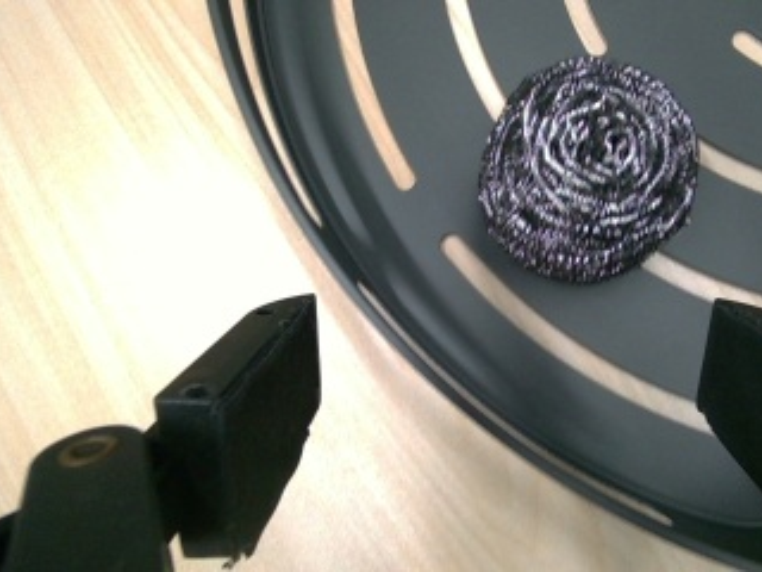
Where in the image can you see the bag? Not in view.
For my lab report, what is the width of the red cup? Not in the image.
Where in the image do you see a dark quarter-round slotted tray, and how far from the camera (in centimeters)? 408,108, 17.8 cm
